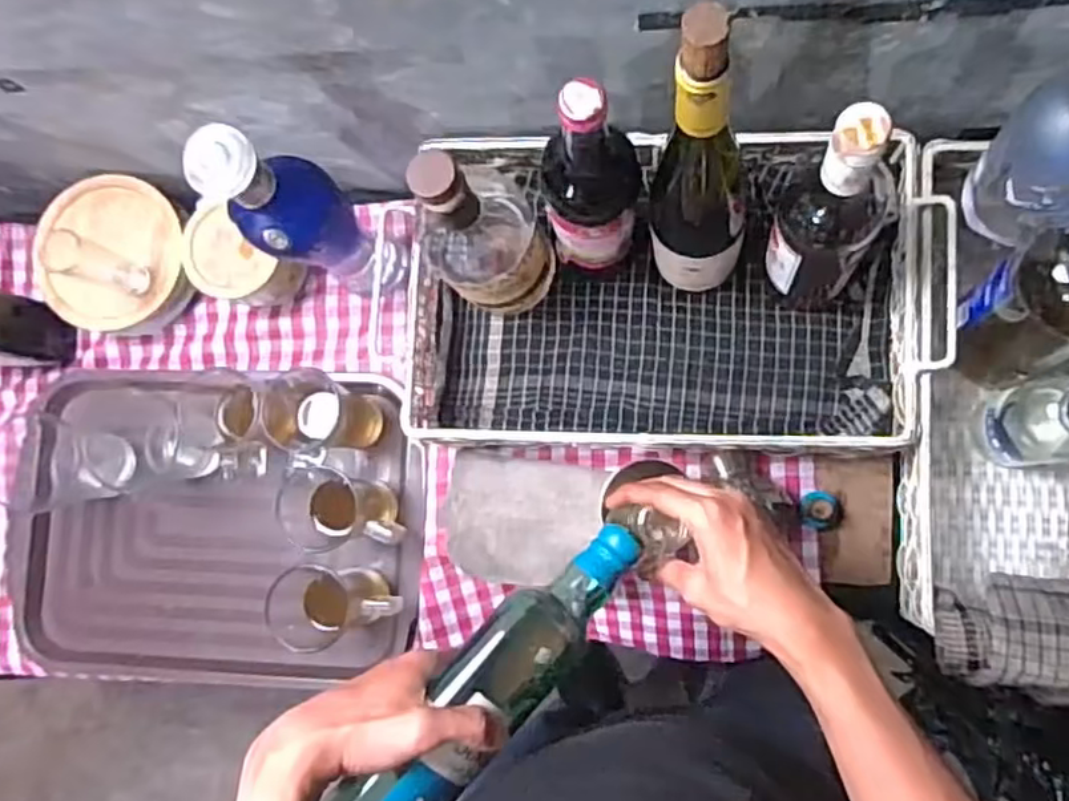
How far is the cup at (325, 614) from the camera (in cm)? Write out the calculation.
Edge pixels: (268, 630), (383, 574)
Actual size ≈ 11.4 cm
Apparent size = √((383 - 268)² + (630 - 574)²) = 128 px
Focal length ≈ 800 px
Depth = focal length · actual size / apparent size = 800 · 11.4 / 128 = 71.2 cm
